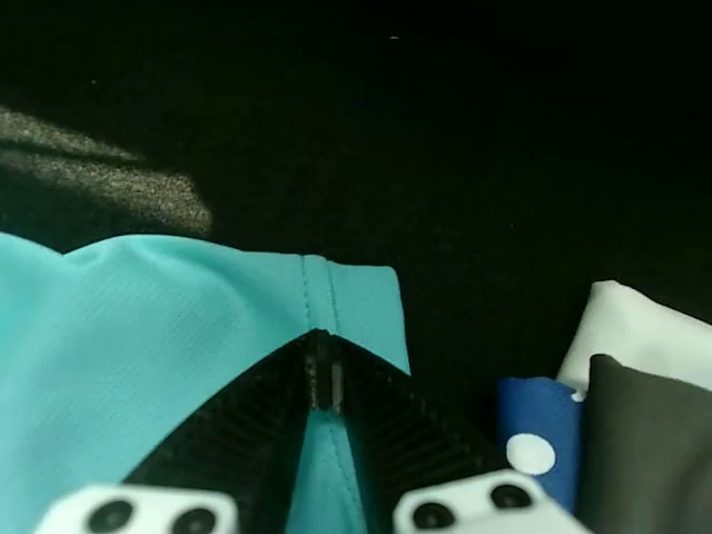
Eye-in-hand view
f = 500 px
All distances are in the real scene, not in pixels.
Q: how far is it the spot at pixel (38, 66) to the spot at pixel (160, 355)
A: About 9.8cm, straight-line.
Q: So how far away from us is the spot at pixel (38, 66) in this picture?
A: Roughly 15.2cm from the viewpoint.
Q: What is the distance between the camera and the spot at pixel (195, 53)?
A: I'd estimate 15.8cm.
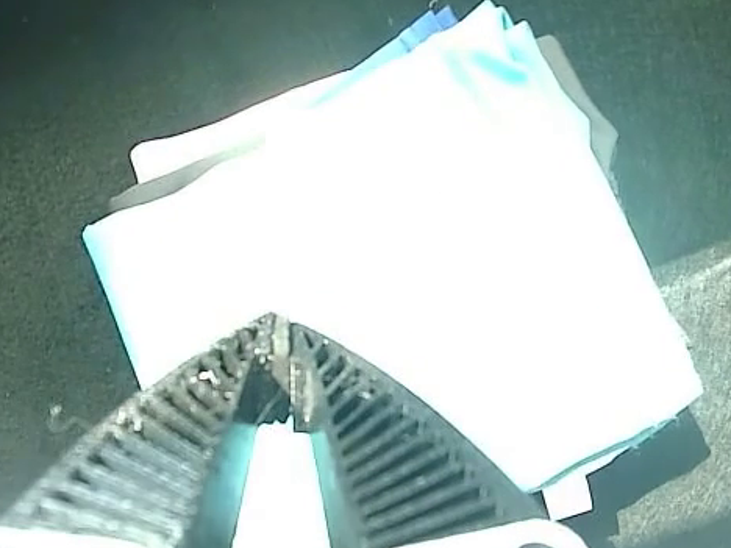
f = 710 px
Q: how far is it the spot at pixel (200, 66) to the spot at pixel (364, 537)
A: About 26.3cm, straight-line.
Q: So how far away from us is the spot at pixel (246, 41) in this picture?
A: Roughly 30.7cm from the viewpoint.
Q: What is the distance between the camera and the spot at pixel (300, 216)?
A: I'd estimate 23.3cm.
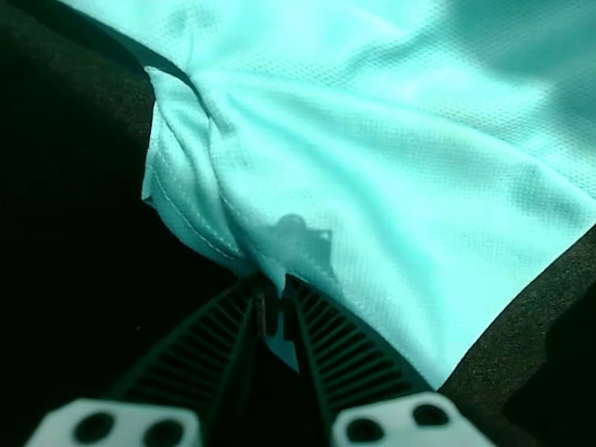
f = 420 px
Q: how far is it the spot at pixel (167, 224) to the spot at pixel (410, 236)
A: About 9.0cm, straight-line.
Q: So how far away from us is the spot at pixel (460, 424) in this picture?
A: Roughly 7.3cm from the viewpoint.
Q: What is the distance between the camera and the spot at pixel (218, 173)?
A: I'd estimate 14.0cm.
